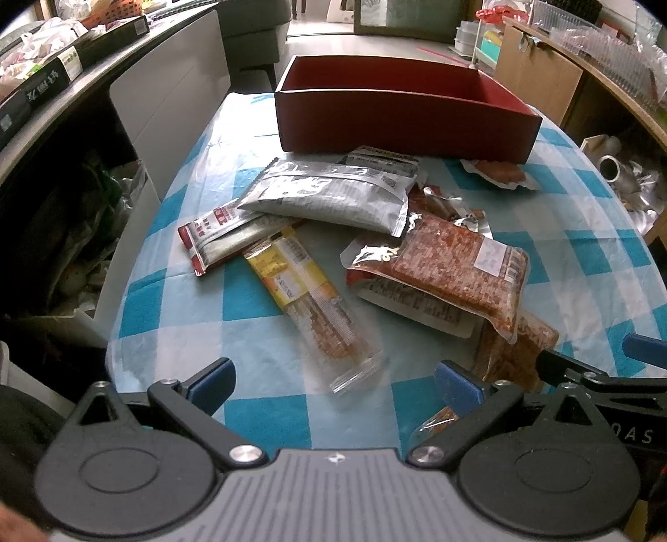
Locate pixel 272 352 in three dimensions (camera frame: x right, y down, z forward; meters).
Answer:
(-0.042, 0.043, 0.201)

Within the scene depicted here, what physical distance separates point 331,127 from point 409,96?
82 mm

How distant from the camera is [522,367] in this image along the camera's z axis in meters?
0.178

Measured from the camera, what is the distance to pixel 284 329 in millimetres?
208

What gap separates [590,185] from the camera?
1.001ft

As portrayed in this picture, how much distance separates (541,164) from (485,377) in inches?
12.43

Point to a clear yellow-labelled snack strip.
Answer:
(311, 307)

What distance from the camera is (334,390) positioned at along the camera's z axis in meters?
0.190

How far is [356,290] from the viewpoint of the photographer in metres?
0.216

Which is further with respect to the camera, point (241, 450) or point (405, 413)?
point (405, 413)

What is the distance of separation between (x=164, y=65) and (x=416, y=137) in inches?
18.30

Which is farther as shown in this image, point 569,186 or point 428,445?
point 569,186

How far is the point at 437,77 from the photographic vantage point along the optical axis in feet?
1.195

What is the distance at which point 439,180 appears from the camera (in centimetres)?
28.6

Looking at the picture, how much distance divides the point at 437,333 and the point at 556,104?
79.2cm

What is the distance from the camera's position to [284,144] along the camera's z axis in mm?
288

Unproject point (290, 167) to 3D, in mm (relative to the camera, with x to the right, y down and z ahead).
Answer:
(-40, -106, 254)

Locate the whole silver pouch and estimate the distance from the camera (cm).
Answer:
[329, 196], 21.8 cm

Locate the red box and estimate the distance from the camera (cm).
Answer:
(400,113), 26.0 cm

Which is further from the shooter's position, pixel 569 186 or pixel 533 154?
pixel 533 154
